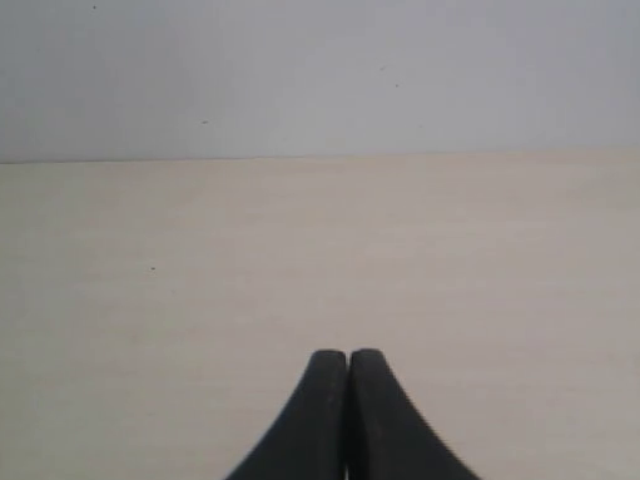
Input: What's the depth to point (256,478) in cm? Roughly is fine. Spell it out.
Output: eight centimetres
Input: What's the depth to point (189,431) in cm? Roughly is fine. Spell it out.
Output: thirty-six centimetres
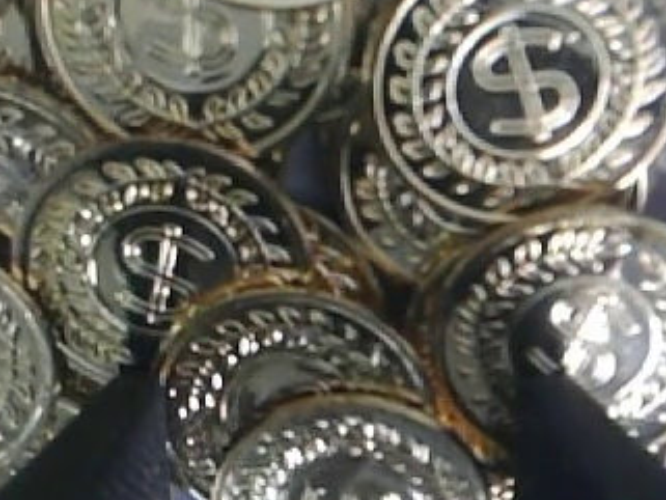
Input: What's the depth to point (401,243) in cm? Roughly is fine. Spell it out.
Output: eleven centimetres
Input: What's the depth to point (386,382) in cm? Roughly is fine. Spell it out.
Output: eleven centimetres
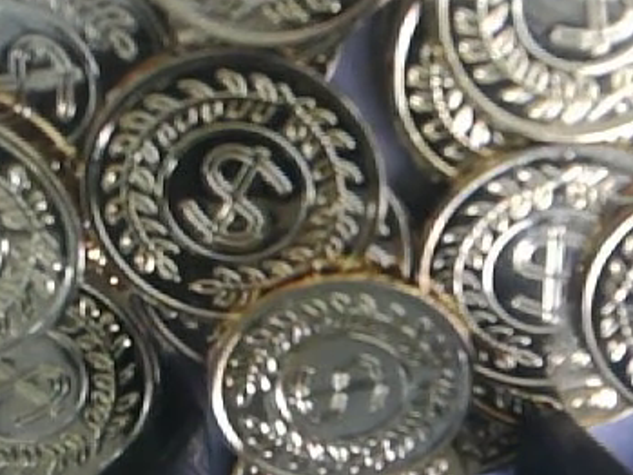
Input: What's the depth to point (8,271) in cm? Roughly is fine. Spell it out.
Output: ten centimetres
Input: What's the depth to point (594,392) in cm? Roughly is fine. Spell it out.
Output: eleven centimetres
